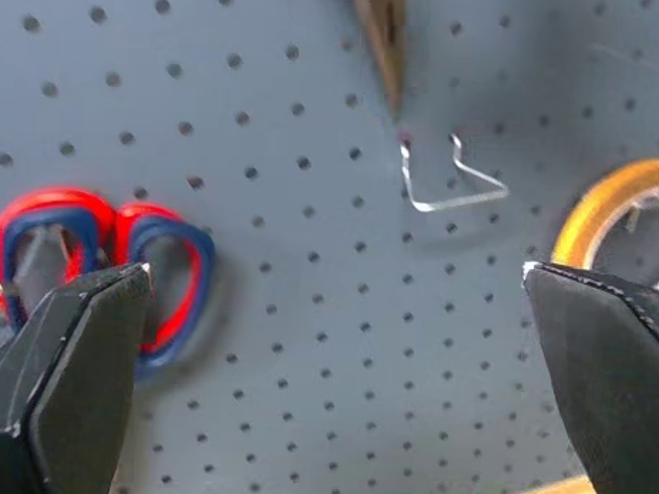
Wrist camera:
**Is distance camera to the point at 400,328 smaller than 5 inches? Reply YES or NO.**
NO

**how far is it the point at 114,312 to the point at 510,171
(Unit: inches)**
approx 9.2 inches

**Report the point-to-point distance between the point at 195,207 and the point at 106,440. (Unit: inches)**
I get 6.8 inches.

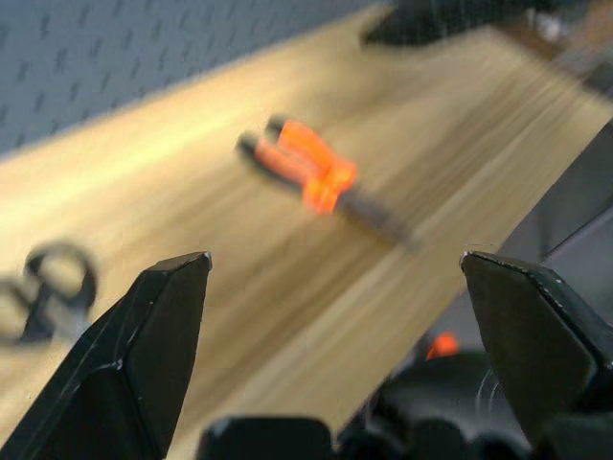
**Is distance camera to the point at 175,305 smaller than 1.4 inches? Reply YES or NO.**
NO

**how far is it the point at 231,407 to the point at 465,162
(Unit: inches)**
approx 10.5 inches

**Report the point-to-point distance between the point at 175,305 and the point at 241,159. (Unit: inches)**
I get 9.0 inches.

